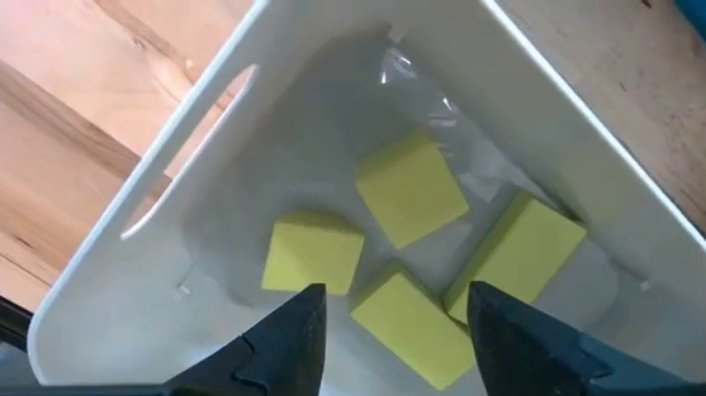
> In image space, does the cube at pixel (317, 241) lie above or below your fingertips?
Above.
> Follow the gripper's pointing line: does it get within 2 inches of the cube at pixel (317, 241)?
Yep.
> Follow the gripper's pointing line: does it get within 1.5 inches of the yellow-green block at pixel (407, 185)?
Yep.
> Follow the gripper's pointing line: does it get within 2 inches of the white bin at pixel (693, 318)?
Nope.
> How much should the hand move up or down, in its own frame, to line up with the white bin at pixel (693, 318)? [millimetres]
34 millimetres down.
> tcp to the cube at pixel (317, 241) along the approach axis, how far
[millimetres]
56 millimetres.
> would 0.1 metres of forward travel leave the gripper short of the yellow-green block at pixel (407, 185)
Nope.
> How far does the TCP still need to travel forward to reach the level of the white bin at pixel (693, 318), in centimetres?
4.3 centimetres.
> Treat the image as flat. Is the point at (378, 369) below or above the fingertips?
Below.
